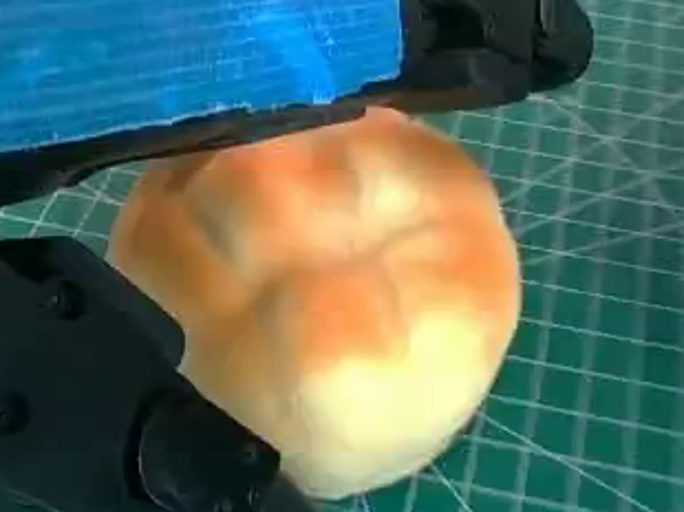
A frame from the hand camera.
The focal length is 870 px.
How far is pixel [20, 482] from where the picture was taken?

7.9 centimetres

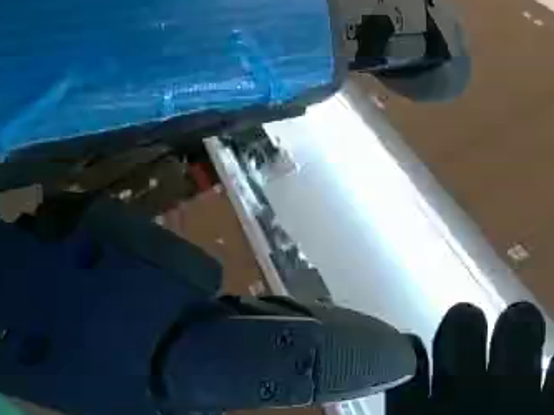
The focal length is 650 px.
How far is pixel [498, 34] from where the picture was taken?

255.3 centimetres

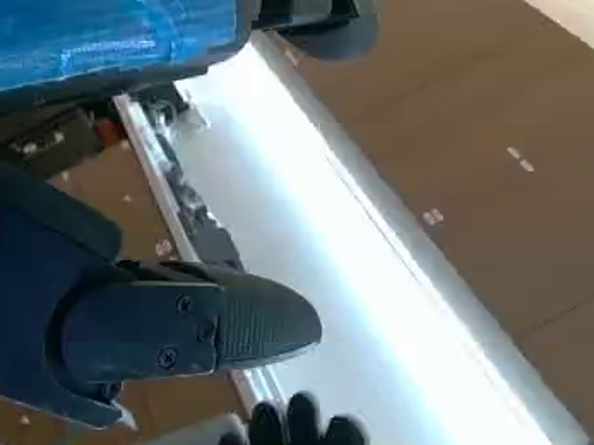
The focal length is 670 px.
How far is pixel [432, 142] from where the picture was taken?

213.5 centimetres

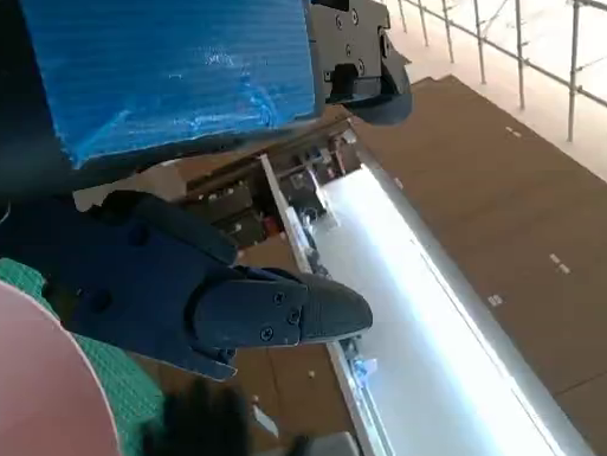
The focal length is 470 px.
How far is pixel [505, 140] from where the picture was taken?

252.9 centimetres

